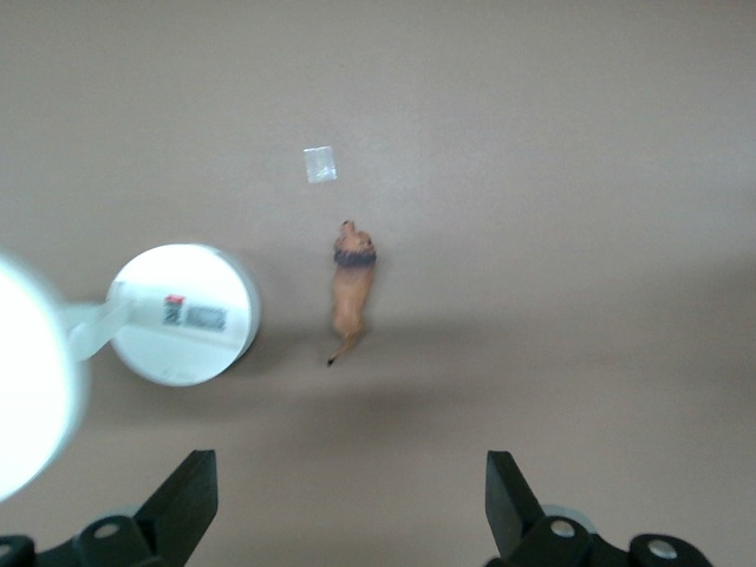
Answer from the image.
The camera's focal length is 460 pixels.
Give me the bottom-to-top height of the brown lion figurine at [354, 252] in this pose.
7.3 cm
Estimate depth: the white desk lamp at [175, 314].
38.4 cm
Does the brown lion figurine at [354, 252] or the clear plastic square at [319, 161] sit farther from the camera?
The clear plastic square
